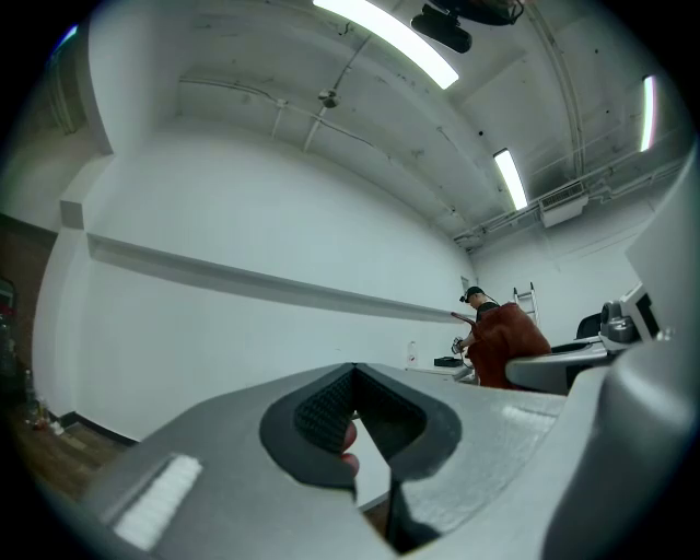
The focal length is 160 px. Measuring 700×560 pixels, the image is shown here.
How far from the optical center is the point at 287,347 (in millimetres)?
1106

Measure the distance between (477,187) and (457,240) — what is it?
123.0 centimetres

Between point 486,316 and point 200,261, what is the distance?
1300 mm

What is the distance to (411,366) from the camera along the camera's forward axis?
5.485ft

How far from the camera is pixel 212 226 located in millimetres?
889

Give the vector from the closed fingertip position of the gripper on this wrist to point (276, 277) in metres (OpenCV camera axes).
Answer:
(-0.535, -0.077, 0.965)

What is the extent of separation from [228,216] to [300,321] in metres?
0.942

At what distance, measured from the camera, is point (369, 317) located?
1585 mm

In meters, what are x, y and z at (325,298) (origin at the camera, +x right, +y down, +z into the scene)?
(-0.233, 0.148, 1.384)

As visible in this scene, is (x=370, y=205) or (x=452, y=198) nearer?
(x=370, y=205)

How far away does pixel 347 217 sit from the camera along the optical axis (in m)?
1.584

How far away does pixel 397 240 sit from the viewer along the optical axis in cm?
195.9

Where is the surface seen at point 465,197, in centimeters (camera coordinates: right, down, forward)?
(187.1, -138.9, 226.2)

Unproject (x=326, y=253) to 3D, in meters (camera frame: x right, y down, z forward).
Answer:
(-0.217, -0.228, 1.342)

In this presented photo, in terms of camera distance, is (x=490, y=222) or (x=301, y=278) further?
(x=490, y=222)

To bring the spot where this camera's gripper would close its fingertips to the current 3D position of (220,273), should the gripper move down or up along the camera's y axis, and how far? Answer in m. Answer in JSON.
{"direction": "up", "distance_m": 0.101}

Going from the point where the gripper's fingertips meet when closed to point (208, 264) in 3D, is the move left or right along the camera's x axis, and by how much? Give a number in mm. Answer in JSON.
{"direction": "left", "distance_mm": 919}

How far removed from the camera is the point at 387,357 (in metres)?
1.589

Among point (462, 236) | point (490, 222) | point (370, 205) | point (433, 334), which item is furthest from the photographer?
point (462, 236)

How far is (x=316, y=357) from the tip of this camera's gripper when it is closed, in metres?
1.259

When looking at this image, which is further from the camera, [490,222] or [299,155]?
[490,222]

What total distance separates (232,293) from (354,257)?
1.039 meters

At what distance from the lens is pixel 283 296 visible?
119.6 cm

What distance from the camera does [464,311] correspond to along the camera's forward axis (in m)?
2.593

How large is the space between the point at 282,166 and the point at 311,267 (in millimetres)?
1041

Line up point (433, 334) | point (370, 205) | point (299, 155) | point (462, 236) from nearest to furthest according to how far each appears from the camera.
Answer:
1. point (299, 155)
2. point (370, 205)
3. point (433, 334)
4. point (462, 236)

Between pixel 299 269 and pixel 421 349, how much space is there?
68.52 inches
